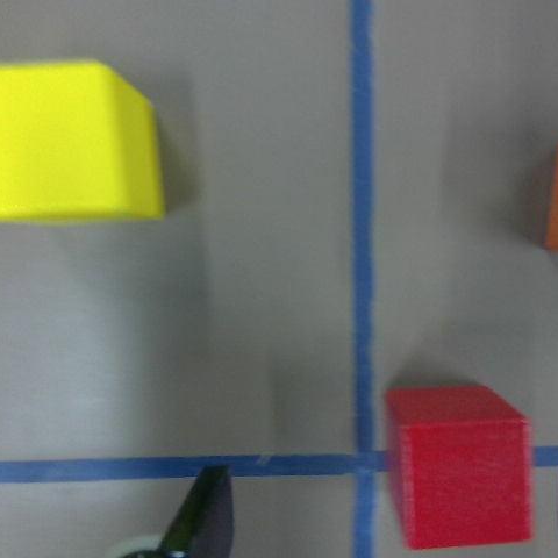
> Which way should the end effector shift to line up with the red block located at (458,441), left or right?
Right.
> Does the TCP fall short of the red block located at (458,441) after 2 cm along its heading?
Yep.
